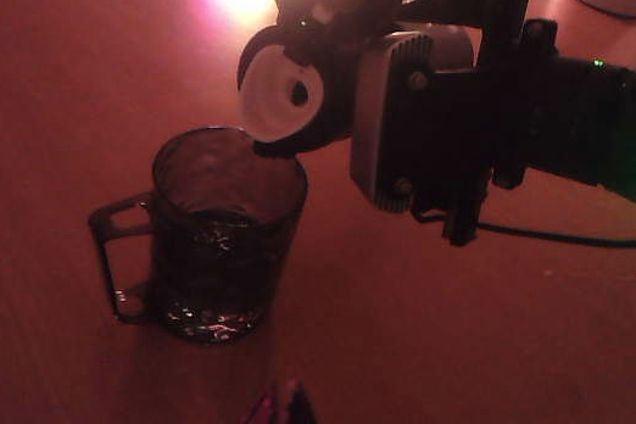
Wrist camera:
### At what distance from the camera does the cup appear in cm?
32.1 centimeters

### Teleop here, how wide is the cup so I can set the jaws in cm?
8.8 centimeters

